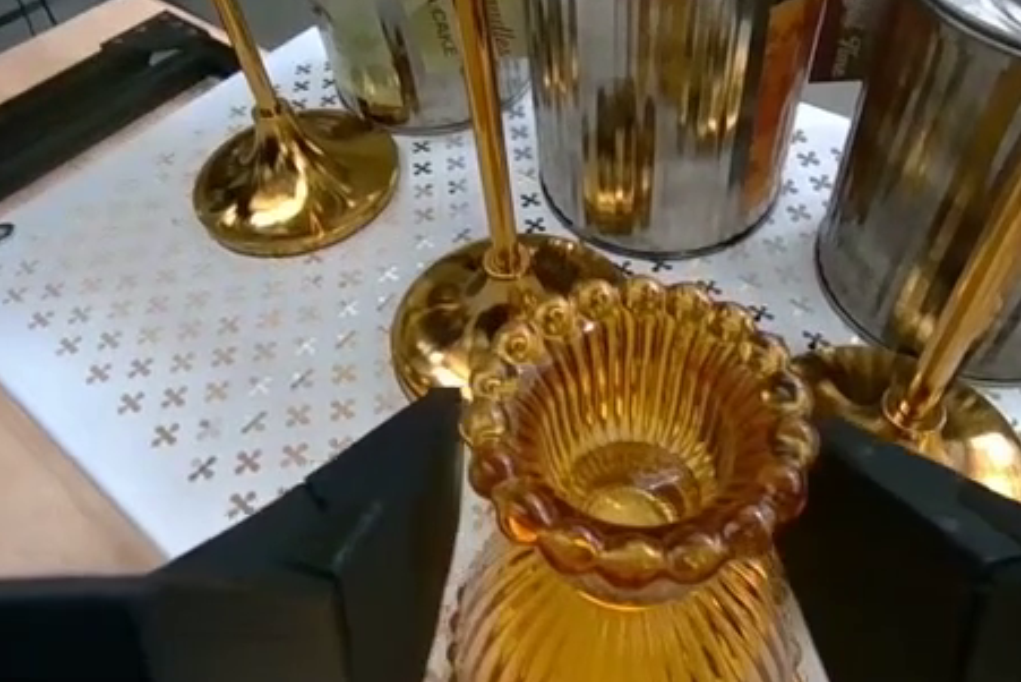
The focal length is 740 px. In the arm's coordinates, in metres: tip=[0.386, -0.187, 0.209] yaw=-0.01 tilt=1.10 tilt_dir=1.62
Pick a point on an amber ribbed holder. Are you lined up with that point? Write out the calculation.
Amber ribbed holder: pixel (639, 436)
Going straight down, the gripper lands at: (625, 413)
Offset right in the picture ≈ 0.002 m
Offset up in the picture ≈ -0.008 m
Picture right, in the arm's axes = (cos(yaw), sin(yaw)) = (cos(-0.01), sin(-0.01)) = (1.000, -0.010)
Picture up, in the arm's axes = (-sin(yaw), cos(yaw)) = (0.010, 1.000)
Move = offset right × picture right + offset up × picture up = 0.002 × (1.000, -0.010) + (-0.008) × (0.010, 1.000) = (0.002, -0.008) m
Target = tip + move = (0.386, -0.187) + (0.002, -0.008) = (0.388, -0.195) m
Distance to move = √(0.002² + (-0.008)²) = 0.008 m
Lined up (within 0.02 m)? 0.008 < 0.02, so yes
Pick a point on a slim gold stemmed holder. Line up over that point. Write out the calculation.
Slim gold stemmed holder: pixel (890, 390)
Going straight down, the gripper lands at: (625, 413)
Offset right in the picture ≈ 0.054 m
Offset up in the picture ≈ 0.026 m
Picture right, in the arm's axes = (cos(yaw), sin(yaw)) = (cos(-0.01), sin(-0.01)) = (1.000, -0.010)
Picture up, in the arm's axes = (-sin(yaw), cos(yaw)) = (0.010, 1.000)
Move = offset right × picture right + offset up × picture up = 0.054 × (1.000, -0.010) + 0.026 × (0.010, 1.000) = (0.054, 0.025) m
Target = tip + move = (0.386, -0.187) + (0.054, 0.025) = (0.440, -0.162) m
Distance to move = √(0.054² + 0.025²) = 0.060 m
Already lined up (within 0.02 m)? 0.060 ≥ 0.02, so no
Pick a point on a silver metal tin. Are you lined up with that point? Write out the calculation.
Silver metal tin: pixel (675, 5)
Going straight down, the gripper lands at: (625, 413)
Offset right in the picture ≈ 0.017 m
Offset up in the picture ≈ 0.091 m
Picture right, in the arm's axes = (cos(yaw), sin(yaw)) = (cos(-0.01), sin(-0.01)) = (1.000, -0.010)
Picture up, in the arm's axes = (-sin(yaw), cos(yaw)) = (0.010, 1.000)
Move = offset right × picture right + offset up × picture up = 0.017 × (1.000, -0.010) + 0.091 × (0.010, 1.000) = (0.018, 0.091) m
Target = tip + move = (0.386, -0.187) + (0.018, 0.091) = (0.404, -0.096) m
Distance to move = √(0.018² + 0.091²) = 0.093 m
Lined up (within 0.02 m)? 0.093 ≥ 0.02, so no
